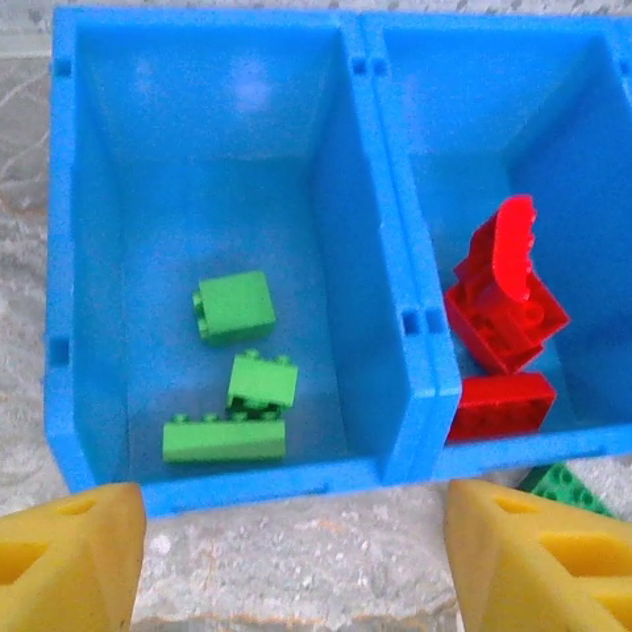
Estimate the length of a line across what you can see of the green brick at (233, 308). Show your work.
Real span ~ 3.8 cm
Edge pixels: (227, 277), (240, 340)
Span in the image = sqrt((240 - 227)**2 + (340 - 277)**2) = 64 px
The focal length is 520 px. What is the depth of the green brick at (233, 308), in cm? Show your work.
Distance = focal length * real span / span in the image = 520 * 3.8 / 64 = 30.9 cm
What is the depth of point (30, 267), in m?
0.320
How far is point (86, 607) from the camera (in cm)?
7.0
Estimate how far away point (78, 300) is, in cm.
21.1
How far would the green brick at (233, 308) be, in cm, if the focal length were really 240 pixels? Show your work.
Distance = focal length * real span / span in the image = 240 * 3.8 / 64 = 14.2 cm
